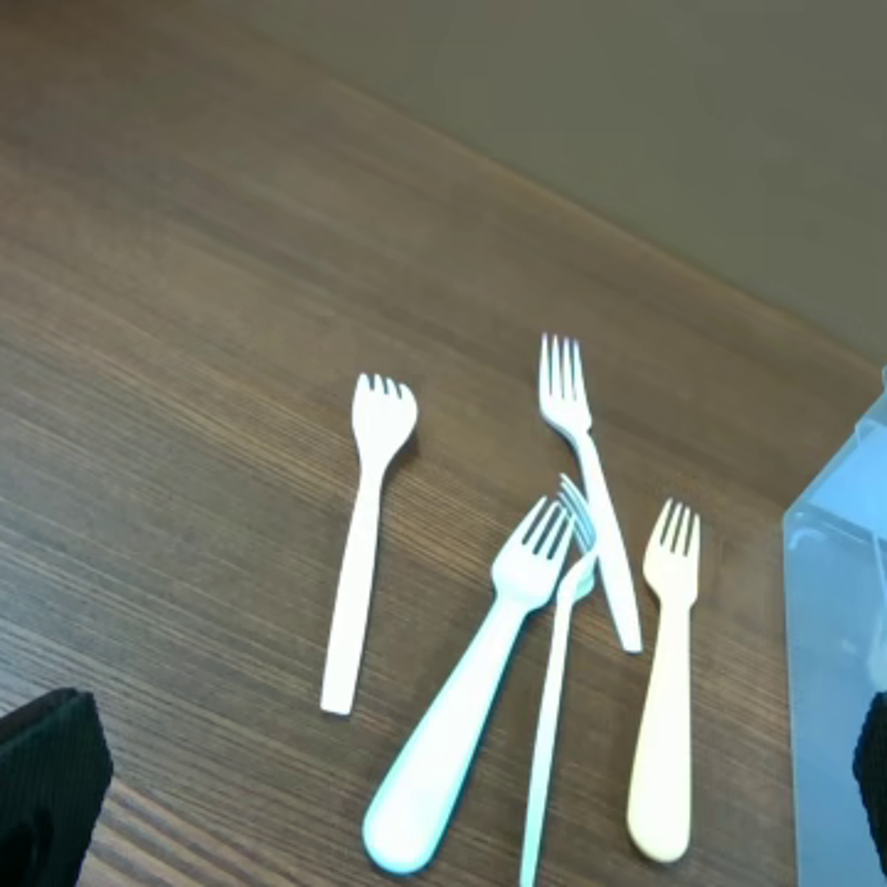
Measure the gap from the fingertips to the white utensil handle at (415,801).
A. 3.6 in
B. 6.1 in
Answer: B. 6.1 in
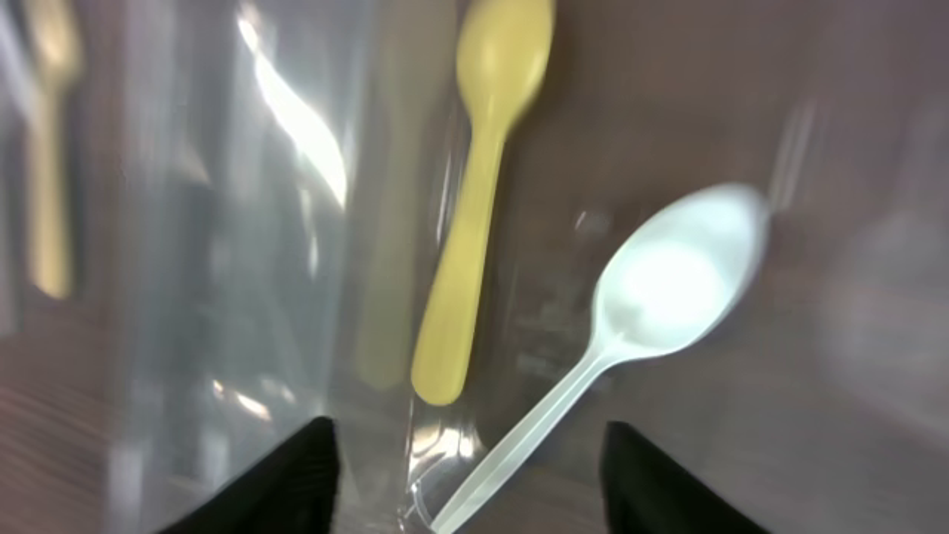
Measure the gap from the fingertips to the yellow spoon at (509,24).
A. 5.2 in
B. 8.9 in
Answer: A. 5.2 in
